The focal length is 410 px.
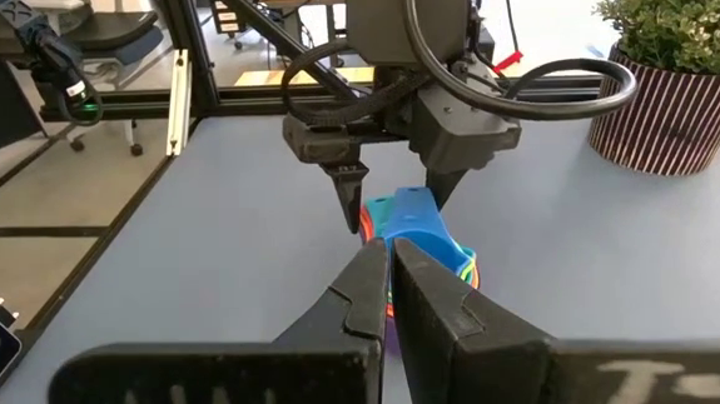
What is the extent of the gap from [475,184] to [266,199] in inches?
8.81

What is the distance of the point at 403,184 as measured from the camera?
0.446 meters

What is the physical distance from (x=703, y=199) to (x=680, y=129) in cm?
7.0

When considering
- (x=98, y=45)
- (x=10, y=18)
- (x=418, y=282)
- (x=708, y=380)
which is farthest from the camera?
(x=98, y=45)

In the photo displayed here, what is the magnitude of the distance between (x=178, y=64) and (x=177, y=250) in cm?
30.1

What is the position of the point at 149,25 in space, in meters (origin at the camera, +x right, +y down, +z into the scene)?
(-1.122, -0.942, 2.148)

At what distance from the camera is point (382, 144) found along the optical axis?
0.517 meters

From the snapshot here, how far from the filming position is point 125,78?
2111mm

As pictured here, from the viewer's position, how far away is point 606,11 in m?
0.404

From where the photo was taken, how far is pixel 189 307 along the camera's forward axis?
0.337 metres

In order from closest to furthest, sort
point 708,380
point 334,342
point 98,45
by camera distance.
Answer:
point 708,380
point 334,342
point 98,45

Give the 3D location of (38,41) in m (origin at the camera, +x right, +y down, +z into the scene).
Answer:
(-0.456, -0.227, 0.569)

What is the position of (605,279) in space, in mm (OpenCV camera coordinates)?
(194, 61, 325)

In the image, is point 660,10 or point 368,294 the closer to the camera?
point 368,294

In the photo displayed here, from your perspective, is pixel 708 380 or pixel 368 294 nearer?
pixel 708 380

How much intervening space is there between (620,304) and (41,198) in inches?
95.78

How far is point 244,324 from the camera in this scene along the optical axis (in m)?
0.319

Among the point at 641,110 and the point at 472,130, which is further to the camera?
the point at 641,110

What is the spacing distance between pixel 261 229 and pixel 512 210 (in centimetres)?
24.5

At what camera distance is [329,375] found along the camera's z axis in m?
0.035

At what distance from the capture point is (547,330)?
29.4 centimetres

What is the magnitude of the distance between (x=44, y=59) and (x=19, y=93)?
2.295 metres

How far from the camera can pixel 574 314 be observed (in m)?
0.303
